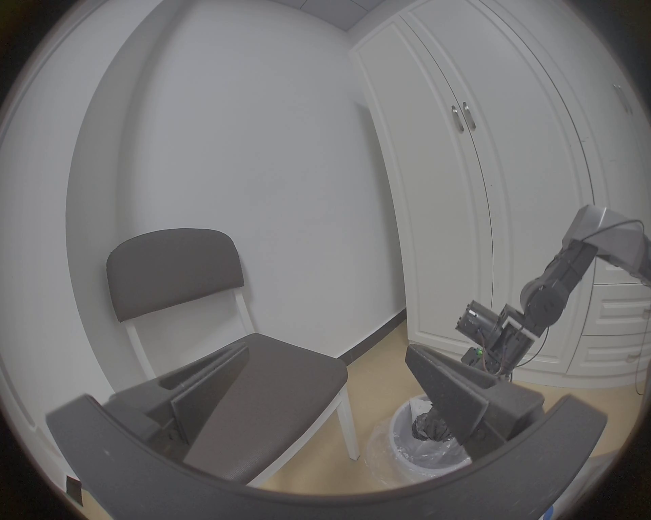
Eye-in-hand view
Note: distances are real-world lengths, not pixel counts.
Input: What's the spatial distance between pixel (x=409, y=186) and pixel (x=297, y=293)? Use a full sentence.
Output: The distance from pixel (x=409, y=186) to pixel (x=297, y=293) is 662 millimeters.
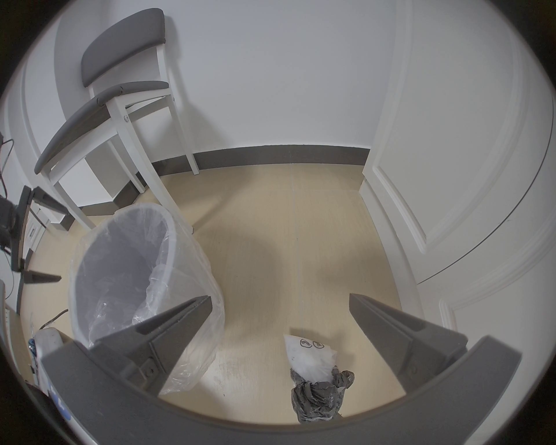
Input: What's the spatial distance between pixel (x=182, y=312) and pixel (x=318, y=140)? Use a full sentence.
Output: The distance from pixel (x=182, y=312) to pixel (x=318, y=140) is 709 millimeters.
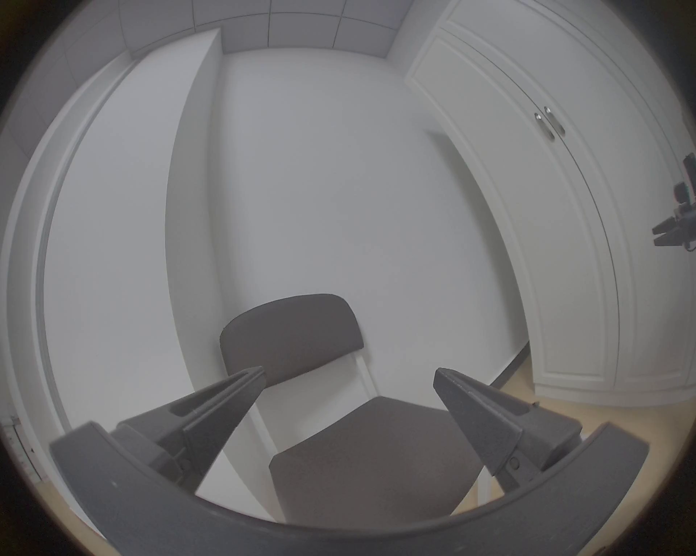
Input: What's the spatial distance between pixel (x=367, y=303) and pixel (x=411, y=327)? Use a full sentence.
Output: The distance from pixel (x=367, y=303) to pixel (x=411, y=327) is 202 millimeters.
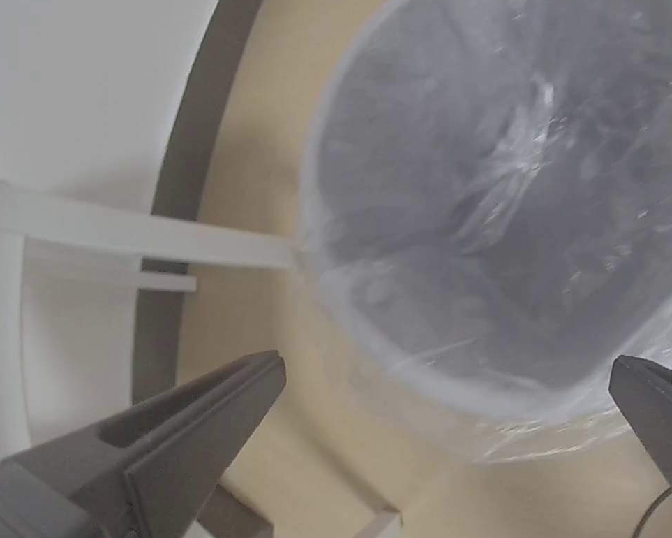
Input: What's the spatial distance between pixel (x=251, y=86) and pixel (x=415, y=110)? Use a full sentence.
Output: The distance from pixel (x=251, y=86) to pixel (x=415, y=110) is 527 millimeters.
